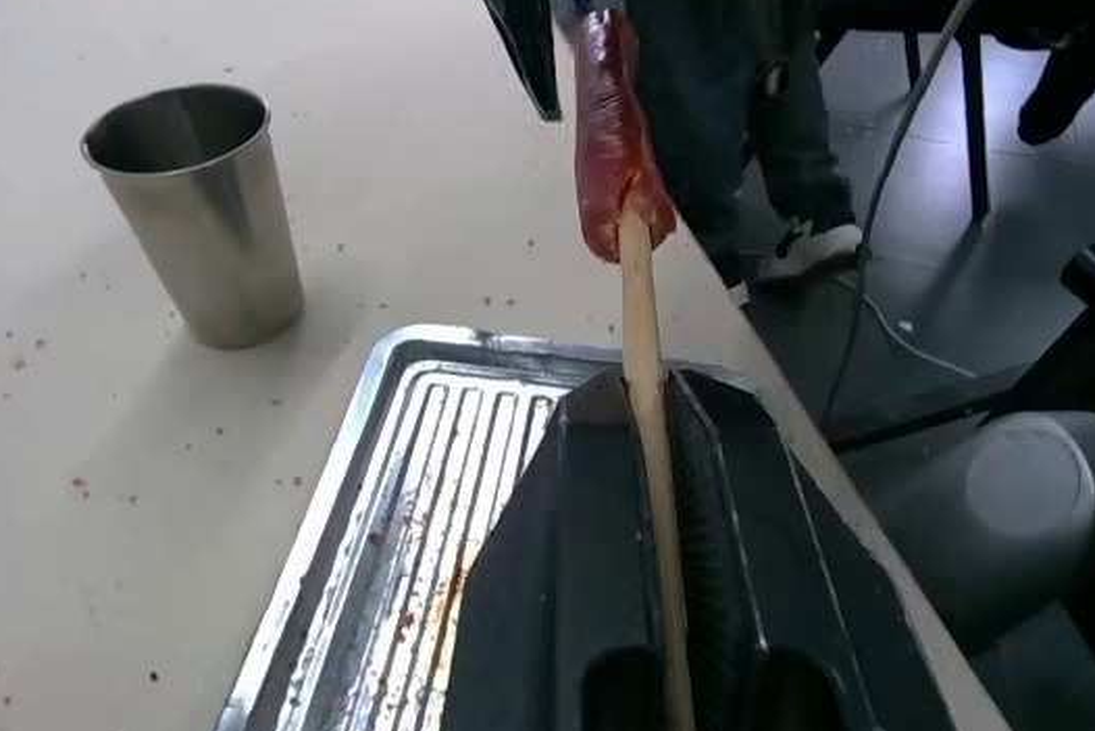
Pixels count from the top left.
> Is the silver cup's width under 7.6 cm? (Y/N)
Y.
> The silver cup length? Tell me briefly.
About 9.5 cm.
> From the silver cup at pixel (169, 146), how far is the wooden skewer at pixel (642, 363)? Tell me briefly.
About 26.9 cm, straight-line.
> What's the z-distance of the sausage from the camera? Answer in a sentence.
I'd estimate 12.7 cm.
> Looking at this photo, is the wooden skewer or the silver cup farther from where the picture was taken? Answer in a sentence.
The silver cup is further.
